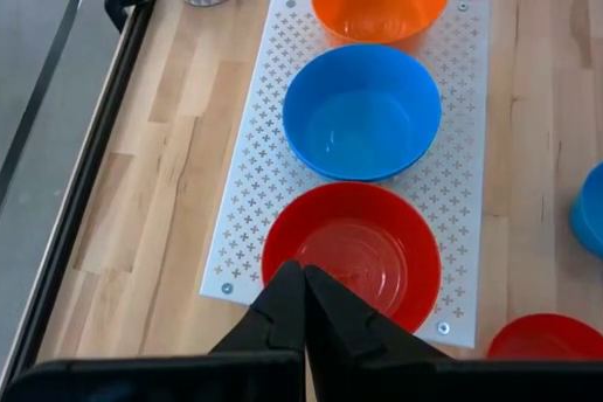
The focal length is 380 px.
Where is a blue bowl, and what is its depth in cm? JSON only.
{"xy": [360, 111], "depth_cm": 33.2}
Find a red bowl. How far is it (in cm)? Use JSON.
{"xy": [351, 229], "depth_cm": 29.2}
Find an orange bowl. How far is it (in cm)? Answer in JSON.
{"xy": [389, 22], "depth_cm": 35.4}
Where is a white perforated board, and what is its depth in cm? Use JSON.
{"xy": [270, 177], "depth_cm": 34.2}
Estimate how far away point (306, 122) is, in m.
0.33
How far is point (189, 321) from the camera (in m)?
0.45
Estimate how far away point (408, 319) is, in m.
0.25
